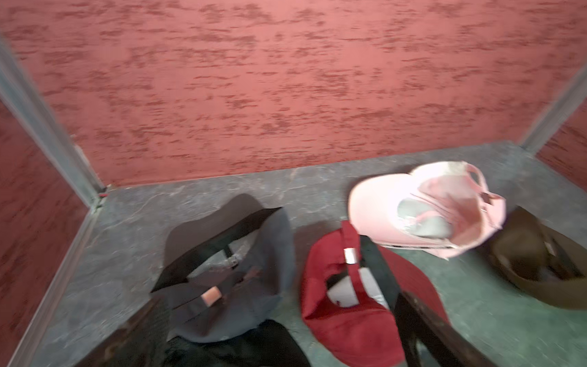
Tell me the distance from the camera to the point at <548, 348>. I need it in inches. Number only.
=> 14
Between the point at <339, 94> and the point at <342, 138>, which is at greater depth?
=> point at <342, 138>
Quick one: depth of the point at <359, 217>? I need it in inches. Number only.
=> 19
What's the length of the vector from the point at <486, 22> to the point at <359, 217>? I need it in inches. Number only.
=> 17
